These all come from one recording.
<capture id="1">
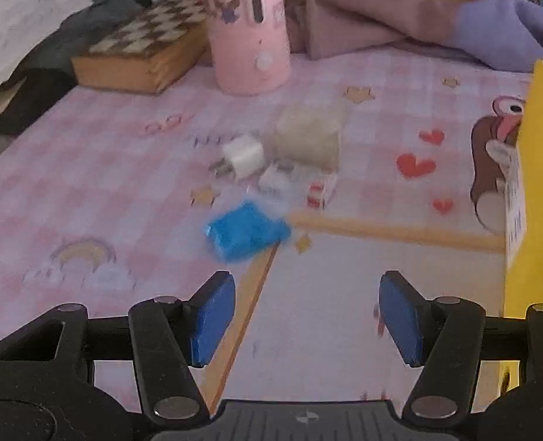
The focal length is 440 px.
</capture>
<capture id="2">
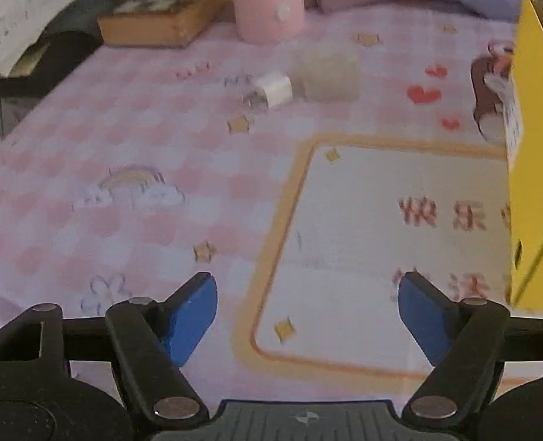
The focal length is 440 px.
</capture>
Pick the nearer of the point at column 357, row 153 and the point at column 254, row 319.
The point at column 254, row 319

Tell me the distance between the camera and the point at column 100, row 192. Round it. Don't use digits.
Fifteen inches

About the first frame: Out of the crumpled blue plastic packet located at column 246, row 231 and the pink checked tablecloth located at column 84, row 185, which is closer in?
The crumpled blue plastic packet

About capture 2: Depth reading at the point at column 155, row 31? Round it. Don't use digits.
Twenty-one inches

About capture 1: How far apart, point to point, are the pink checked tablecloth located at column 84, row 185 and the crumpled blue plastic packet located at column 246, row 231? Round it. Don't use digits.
Seven inches

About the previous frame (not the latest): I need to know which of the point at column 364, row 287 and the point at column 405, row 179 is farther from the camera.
The point at column 405, row 179

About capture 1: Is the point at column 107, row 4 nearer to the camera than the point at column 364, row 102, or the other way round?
The point at column 364, row 102

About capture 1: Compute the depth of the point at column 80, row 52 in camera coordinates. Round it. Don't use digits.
Twenty inches

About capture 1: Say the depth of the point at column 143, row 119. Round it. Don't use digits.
Eighteen inches

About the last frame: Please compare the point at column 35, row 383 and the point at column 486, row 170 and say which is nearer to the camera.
The point at column 35, row 383

